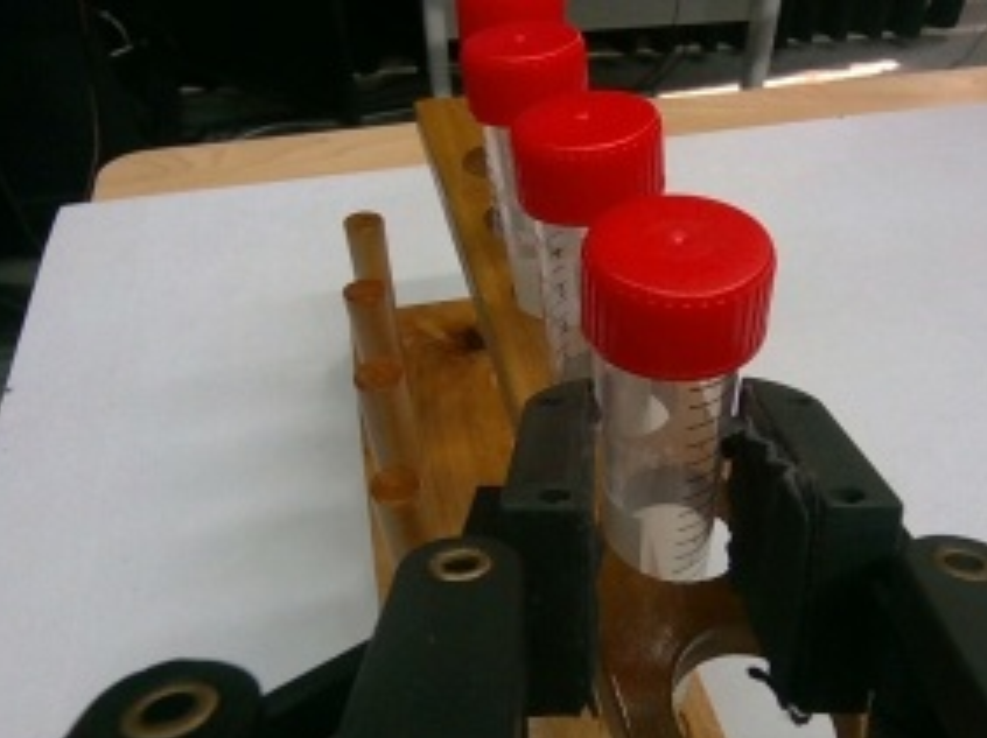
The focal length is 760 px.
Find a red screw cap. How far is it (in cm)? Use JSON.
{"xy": [526, 64], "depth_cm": 11.9}
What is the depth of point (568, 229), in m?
0.090
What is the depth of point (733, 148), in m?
0.399
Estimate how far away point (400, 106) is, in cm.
184.7
